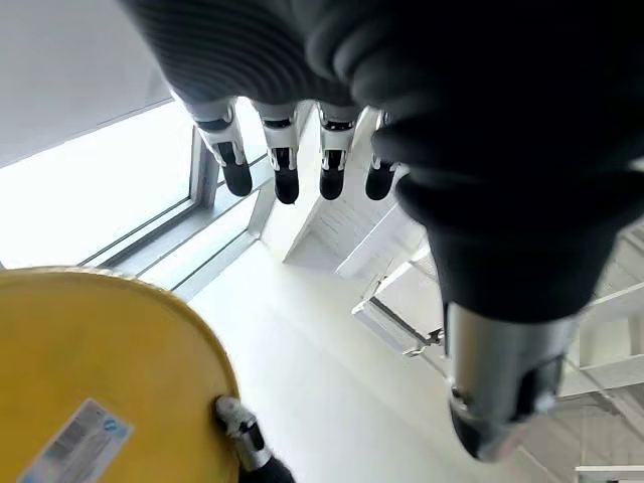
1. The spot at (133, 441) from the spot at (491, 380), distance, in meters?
roughly 0.248 meters
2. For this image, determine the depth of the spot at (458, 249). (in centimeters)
roughly 6.3 centimeters
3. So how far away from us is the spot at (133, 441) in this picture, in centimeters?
roughly 21.9 centimeters
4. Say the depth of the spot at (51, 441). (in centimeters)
roughly 18.3 centimeters
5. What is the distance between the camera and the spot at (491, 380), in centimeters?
roughly 7.2 centimeters
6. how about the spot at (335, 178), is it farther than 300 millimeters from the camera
no
